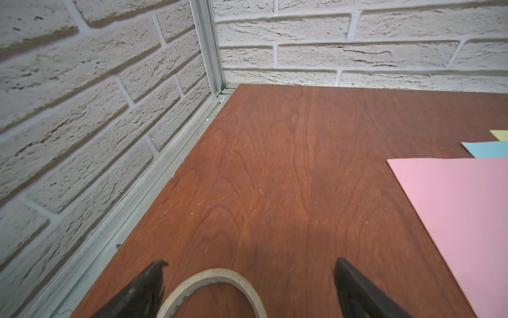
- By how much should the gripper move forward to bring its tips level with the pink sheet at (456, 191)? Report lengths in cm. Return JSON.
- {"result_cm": 9.8}
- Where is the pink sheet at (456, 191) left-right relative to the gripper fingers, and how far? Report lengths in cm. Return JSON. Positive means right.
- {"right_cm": 22.4}
